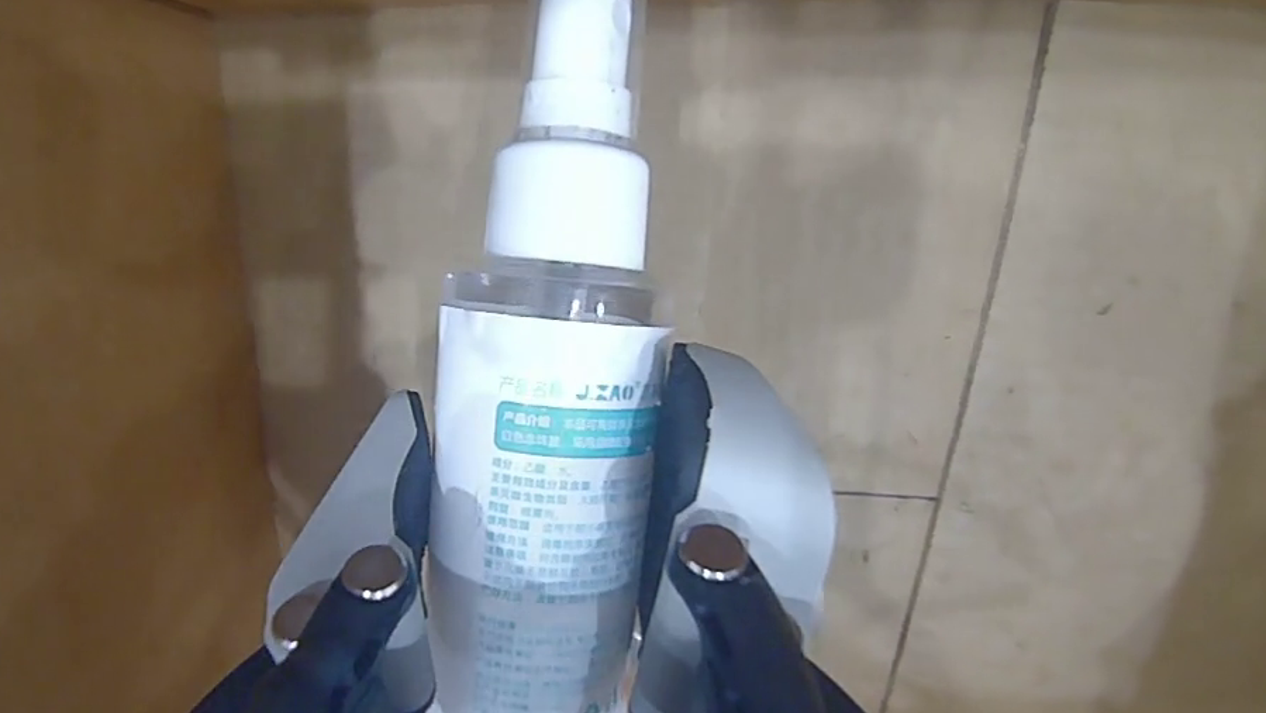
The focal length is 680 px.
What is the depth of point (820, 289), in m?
0.149
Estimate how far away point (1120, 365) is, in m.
0.143
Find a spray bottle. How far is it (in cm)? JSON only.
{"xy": [554, 343], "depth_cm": 9.8}
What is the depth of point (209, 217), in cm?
15.3
